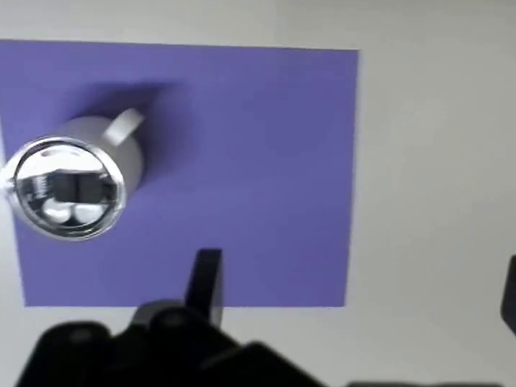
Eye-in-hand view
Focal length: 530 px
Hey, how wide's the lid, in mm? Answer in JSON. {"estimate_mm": 83}
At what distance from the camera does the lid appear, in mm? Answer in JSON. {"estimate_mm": 406}
